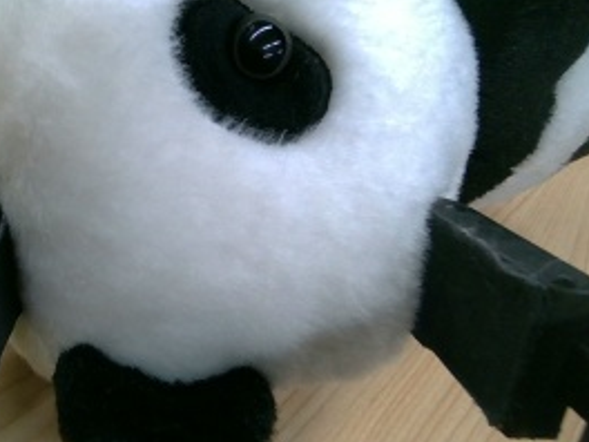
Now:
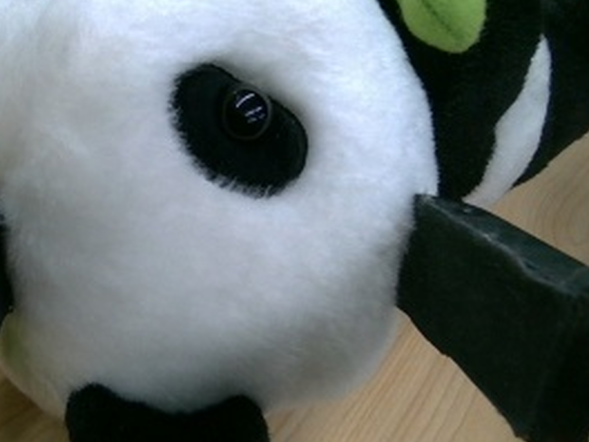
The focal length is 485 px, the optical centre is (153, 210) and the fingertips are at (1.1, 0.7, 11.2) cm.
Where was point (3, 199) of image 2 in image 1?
out of view
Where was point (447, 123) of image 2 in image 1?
[496, 77]
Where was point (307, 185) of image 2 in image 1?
[328, 130]
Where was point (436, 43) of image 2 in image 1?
out of view
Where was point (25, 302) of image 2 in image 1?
[20, 260]
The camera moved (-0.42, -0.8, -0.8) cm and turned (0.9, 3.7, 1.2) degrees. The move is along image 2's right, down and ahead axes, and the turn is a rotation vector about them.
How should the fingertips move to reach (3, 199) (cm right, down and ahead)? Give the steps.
Same point in image 1: out of view, so can't triangulate
Estimated depth ≈ 8.5 cm
Right of the camera = (x − centre x) × depth / focal length = (3 − 153) × 8.5 / 485 = -2.6 cm
Down from the camera = (y − centre y) × depth / focal length = (199 − 210) × 8.5 / 485 = -0.2 cm
Offset = (right, down, depth) − fingertips = (-2.6, -0.2, 8.5) − (1.1, 0.7, 11.2) = (-3.7, -0.9, -2.7) cm
Between the fingers? maybe
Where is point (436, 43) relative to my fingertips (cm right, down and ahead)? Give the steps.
Same point in image 1: out of view, so can't triangulate
Estimated depth ≈ 8.4 cm
Right of the camera = (x − centre x) × depth / focal length = (436 − 153) × 8.4 / 485 = 4.9 cm
Down from the camera = (y − centre y) × depth / focal length = (43 − 210) × 8.4 / 485 = -2.9 cm
Offset = (right, down, depth) − fingertips = (4.9, -2.9, 8.4) − (1.1, 0.7, 11.2) = (3.8, -3.6, -2.8) cm
Between the fingers? no
